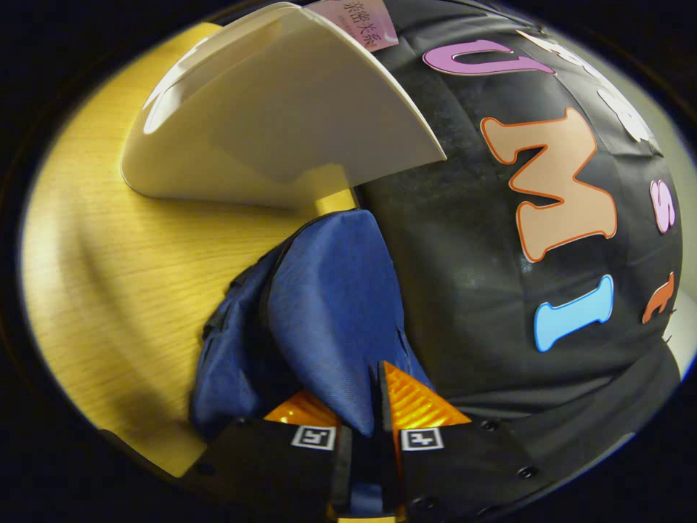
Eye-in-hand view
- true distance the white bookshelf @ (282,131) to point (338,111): 3.0 cm
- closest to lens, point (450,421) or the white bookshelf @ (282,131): point (450,421)
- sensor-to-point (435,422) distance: 5.8 cm
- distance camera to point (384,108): 9.3 cm
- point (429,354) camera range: 57.4 cm
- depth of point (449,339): 53.8 cm
